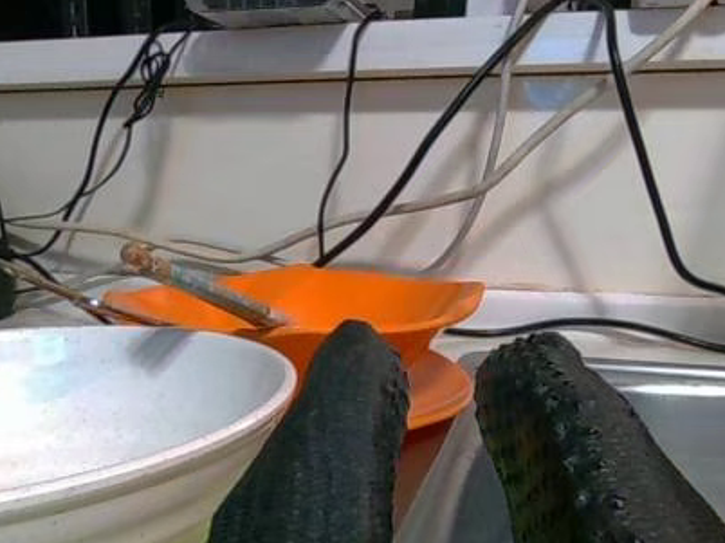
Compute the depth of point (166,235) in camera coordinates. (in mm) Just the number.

644

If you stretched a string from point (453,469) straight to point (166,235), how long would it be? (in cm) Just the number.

40.8

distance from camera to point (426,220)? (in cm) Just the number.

57.8

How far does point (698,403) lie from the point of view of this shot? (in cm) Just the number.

44.3

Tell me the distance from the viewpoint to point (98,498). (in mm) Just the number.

134

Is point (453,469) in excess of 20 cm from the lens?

Yep

